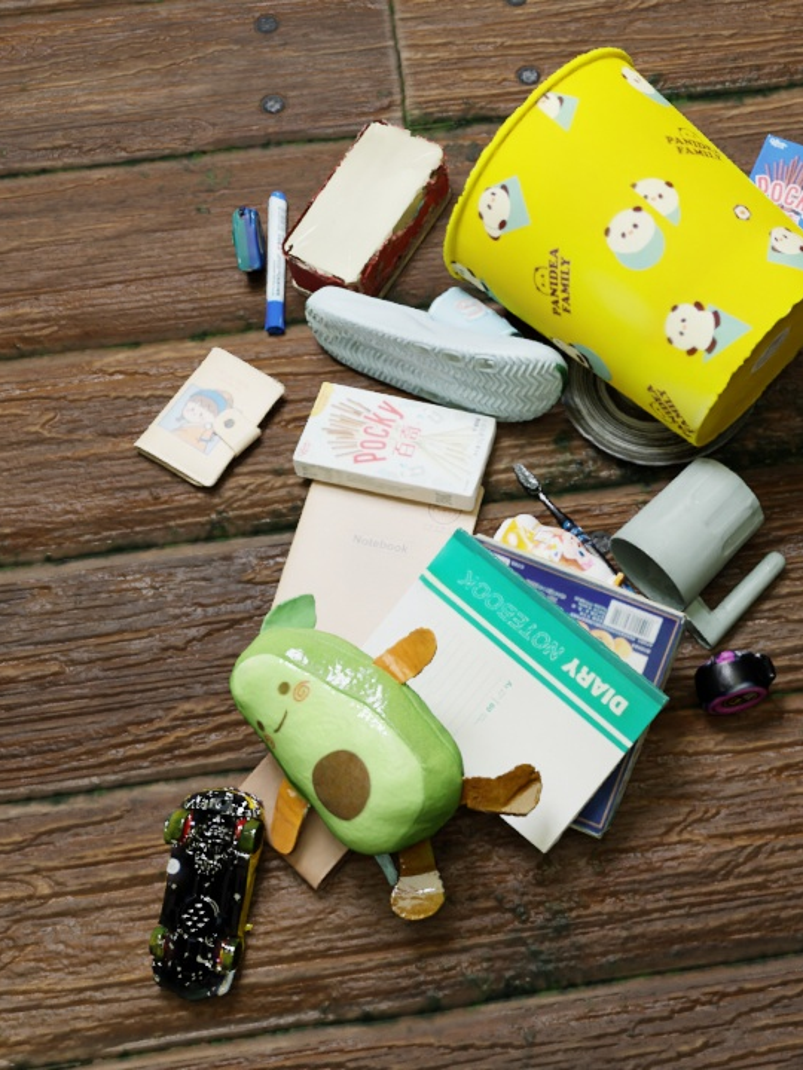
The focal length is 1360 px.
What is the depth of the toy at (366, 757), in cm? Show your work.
Opposite edges: (298, 594), (528, 814)
Real size across the line of sight ≈ 23.3 cm
Apparent size = sqrt((528 - 298)^2 + (814 - 594)^2) = 318 px
Depth = focal length * real size / apparent size = 1360 * 23.3 / 318 = 99.6 cm
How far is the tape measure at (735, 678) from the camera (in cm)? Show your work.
Opposite edges: (694, 682), (774, 682)
Real size across the line of sight ≈ 6.3 cm
Apparent size = 774 - 694 = 80 px
Depth = focal length * real size / apparent size = 1360 * 6.3 / 80 = 107.1 cm
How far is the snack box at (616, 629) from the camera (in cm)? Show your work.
Opposite edges: (497, 542), (595, 839)
Real size across the line of sight ≈ 24.2 cm
Apparent size = sqrt((595 - 497)^2 + (839 - 542)^2) = 313 px
Depth = focal length * real size / apparent size = 1360 * 24.2 / 313 = 105.2 cm
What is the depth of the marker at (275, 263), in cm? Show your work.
Opposite edges: (276, 191), (275, 335)
Real size across the line of sight ≈ 13.2 cm
Apparent size = sqrt((276 - 275)^2 + (335 - 191)^2) = 144 px
Depth = focal length * real size / apparent size = 1360 * 13.2 / 144 = 124.7 cm
